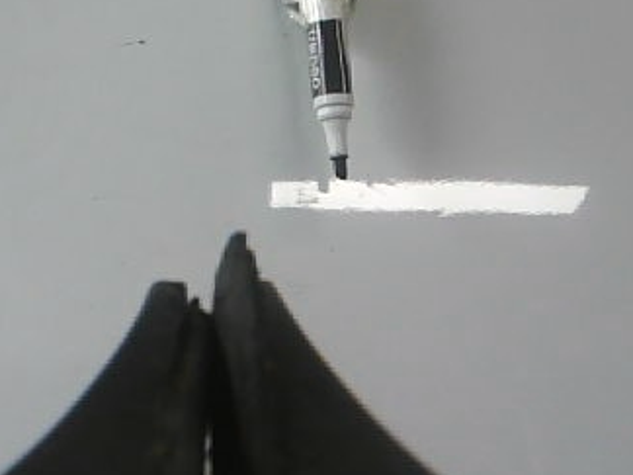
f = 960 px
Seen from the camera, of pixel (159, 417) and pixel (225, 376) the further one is pixel (225, 376).
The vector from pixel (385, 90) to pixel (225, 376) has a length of 27.2 centimetres.
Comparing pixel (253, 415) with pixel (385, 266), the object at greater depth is pixel (385, 266).
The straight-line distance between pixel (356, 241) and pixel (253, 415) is 27.7 centimetres.
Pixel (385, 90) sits 37.3 centimetres from the camera.
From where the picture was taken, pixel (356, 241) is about 36.9 centimetres away.
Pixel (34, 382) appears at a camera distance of 35.2 centimetres.
